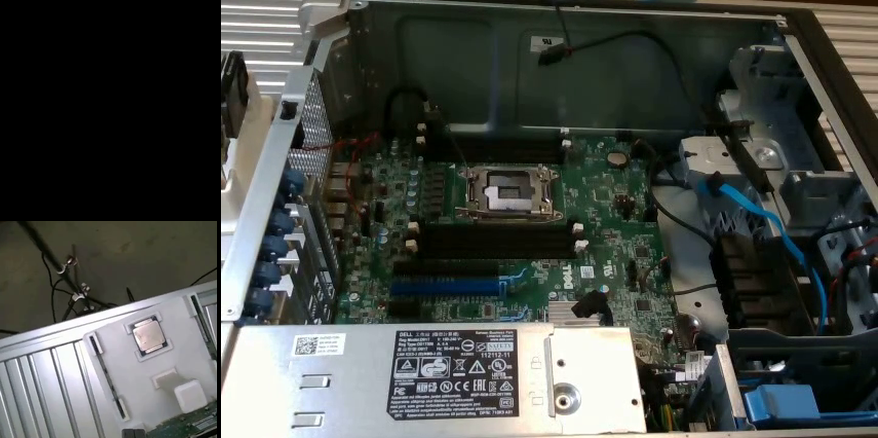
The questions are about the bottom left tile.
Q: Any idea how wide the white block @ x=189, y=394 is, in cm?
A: Approx. 2.8 cm
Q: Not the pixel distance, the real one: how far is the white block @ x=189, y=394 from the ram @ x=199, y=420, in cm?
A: Approx. 11.6 cm
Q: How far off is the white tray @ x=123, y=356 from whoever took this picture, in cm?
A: Approx. 38.7 cm
